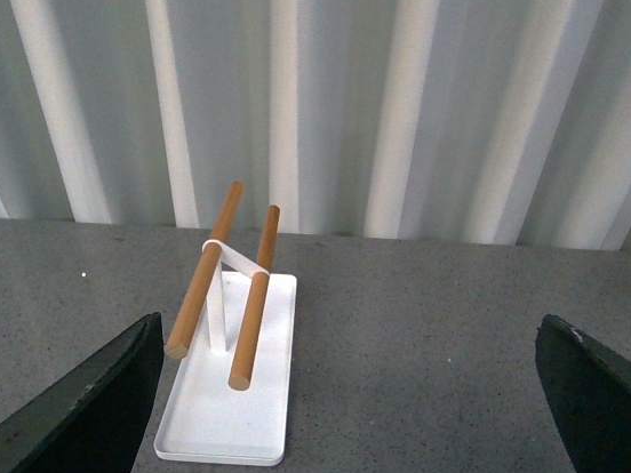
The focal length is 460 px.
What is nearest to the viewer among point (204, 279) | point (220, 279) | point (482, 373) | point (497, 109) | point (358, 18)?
point (204, 279)

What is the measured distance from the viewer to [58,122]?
0.591 meters

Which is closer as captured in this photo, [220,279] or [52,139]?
[220,279]

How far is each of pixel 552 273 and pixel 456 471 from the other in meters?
0.363

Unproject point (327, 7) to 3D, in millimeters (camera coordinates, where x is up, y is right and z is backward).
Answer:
(263, 14, -523)

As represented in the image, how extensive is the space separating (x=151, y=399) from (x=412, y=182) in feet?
1.901

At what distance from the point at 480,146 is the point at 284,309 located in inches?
14.29

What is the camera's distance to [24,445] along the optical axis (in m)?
0.061

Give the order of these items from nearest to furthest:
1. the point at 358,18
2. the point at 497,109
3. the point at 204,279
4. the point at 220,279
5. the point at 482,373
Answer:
the point at 204,279 < the point at 220,279 < the point at 482,373 < the point at 358,18 < the point at 497,109

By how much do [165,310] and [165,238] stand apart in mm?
161

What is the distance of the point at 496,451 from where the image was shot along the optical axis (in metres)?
0.398

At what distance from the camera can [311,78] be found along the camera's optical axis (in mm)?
560

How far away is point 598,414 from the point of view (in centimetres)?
8.2

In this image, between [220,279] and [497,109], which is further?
[497,109]

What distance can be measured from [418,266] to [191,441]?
1.237 feet

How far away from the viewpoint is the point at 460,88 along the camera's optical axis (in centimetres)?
60.2

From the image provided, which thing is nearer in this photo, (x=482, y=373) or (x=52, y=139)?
(x=482, y=373)

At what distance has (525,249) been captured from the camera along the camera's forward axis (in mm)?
691

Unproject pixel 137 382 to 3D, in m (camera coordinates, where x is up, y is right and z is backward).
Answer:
(-0.028, -0.034, -0.085)

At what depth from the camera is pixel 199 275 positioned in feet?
1.158

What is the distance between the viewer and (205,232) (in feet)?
2.236

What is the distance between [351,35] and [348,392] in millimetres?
417

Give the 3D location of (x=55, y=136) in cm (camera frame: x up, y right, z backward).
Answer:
(13.6, -35.4, -60.7)
